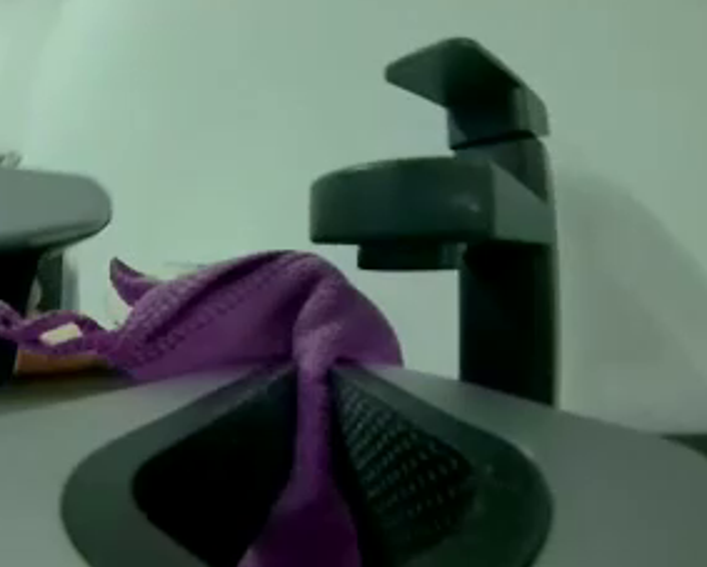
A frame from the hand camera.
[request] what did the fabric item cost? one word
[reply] Unknown
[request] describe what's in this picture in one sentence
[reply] A gripper with dark textured pads holds a purple cloth over a grey surface, with a dark faucet-like fixture standing behind it against a pale wall.
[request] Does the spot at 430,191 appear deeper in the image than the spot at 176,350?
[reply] No.
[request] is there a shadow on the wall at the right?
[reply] Yes, a faint one
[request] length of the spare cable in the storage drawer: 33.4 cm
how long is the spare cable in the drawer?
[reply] 33.4 cm
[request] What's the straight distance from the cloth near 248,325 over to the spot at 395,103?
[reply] 0.217 m.
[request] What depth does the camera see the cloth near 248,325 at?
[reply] 0.116 m.
